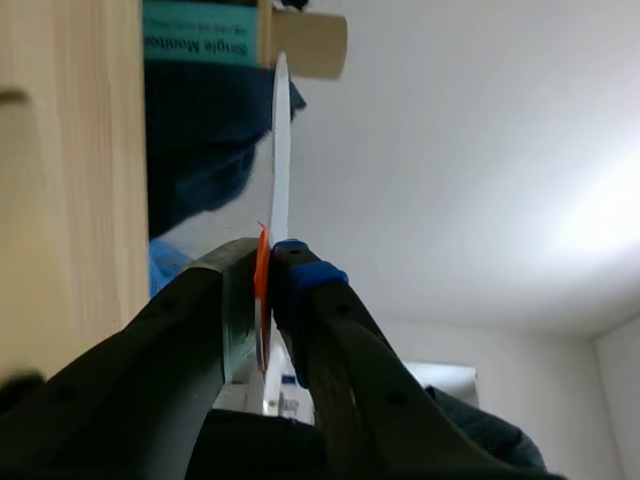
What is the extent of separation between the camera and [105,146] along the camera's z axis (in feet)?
1.25

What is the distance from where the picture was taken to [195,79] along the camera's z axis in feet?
1.63

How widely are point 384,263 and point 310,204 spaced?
460 mm

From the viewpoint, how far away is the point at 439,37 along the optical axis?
3.138 ft

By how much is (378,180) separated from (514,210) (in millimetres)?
447

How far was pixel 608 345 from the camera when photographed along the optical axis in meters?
2.12

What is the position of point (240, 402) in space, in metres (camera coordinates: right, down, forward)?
(-0.386, 0.792, 2.167)

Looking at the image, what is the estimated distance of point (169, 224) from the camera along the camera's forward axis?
24.32 inches

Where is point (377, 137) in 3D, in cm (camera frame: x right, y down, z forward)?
(15.6, -28.1, 123.3)

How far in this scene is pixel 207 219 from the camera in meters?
1.66

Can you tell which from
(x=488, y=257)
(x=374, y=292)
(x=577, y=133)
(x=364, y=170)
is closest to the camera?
(x=577, y=133)

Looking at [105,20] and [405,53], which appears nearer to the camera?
[105,20]

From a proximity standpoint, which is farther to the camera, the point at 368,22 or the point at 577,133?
the point at 577,133

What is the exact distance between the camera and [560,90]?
102.8 centimetres

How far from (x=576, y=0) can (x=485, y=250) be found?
940 mm

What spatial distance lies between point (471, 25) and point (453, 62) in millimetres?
91

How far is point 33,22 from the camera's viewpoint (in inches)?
11.05

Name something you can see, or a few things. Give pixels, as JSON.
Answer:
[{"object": "orange-red handle", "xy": [261, 271]}]
